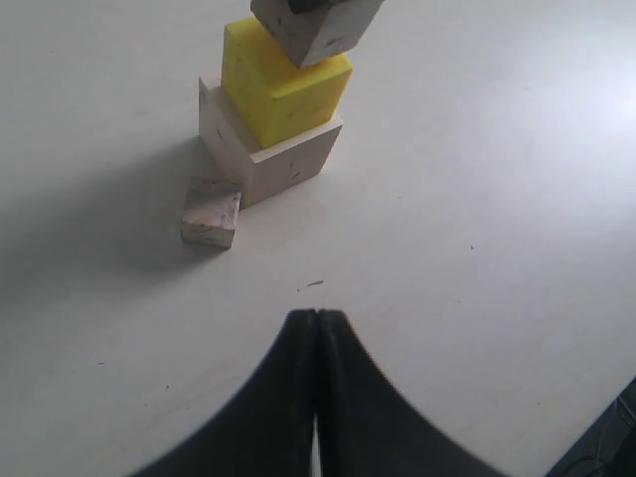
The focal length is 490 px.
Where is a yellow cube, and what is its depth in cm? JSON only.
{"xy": [281, 99], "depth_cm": 29.7}
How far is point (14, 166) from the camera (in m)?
0.381
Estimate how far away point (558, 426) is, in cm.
39.2
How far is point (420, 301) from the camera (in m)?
0.409
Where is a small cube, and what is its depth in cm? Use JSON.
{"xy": [211, 209], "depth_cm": 35.9}
